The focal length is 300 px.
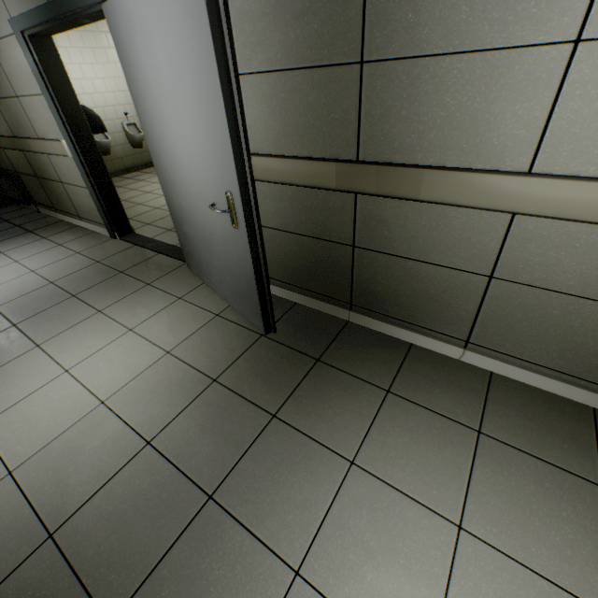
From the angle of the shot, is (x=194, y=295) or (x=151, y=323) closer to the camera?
(x=151, y=323)

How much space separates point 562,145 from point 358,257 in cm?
111

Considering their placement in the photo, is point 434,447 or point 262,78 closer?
point 434,447

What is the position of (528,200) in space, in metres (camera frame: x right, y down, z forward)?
(1.02, -0.44, 1.33)

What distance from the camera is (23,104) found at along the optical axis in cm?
355

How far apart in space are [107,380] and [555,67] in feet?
9.29

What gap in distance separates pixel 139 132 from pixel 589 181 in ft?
27.8

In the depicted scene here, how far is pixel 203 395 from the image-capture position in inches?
74.8

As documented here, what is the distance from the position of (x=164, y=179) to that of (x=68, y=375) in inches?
65.8

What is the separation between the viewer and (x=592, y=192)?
3.92ft

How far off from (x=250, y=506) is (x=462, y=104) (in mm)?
2050

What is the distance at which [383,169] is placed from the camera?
63.1 inches

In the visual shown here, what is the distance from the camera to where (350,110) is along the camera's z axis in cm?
158

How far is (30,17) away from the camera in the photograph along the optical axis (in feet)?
8.48

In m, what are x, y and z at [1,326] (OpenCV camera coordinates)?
(-2.61, 0.24, 2.62)

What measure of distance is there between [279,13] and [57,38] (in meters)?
6.85

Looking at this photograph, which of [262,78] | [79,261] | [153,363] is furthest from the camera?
[79,261]

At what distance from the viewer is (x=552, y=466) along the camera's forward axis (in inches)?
56.6

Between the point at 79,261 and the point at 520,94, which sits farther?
the point at 79,261

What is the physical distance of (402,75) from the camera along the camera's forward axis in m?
1.38

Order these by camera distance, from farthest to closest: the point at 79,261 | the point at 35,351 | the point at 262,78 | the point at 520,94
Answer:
the point at 79,261 → the point at 35,351 → the point at 262,78 → the point at 520,94

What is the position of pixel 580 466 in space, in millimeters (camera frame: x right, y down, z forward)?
(1348, 803, 1431)

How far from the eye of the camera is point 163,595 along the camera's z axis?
1162 millimetres
